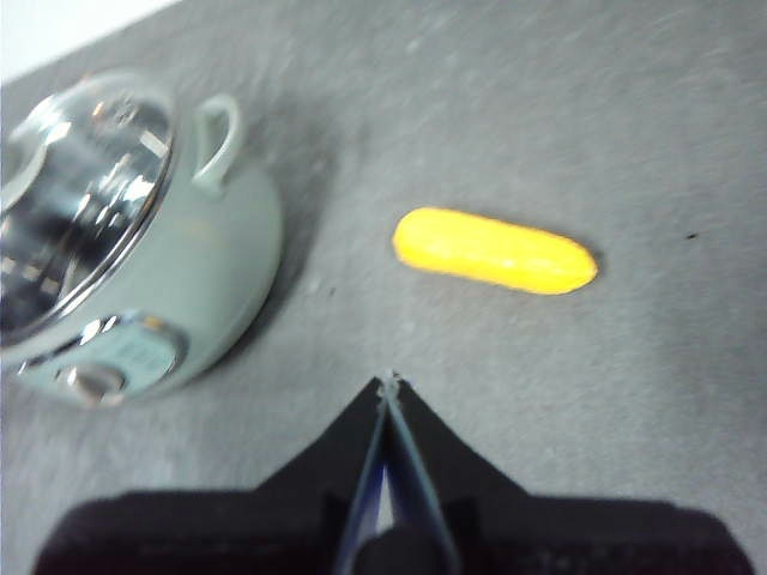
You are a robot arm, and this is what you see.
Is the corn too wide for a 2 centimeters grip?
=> yep
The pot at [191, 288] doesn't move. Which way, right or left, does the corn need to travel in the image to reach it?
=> left
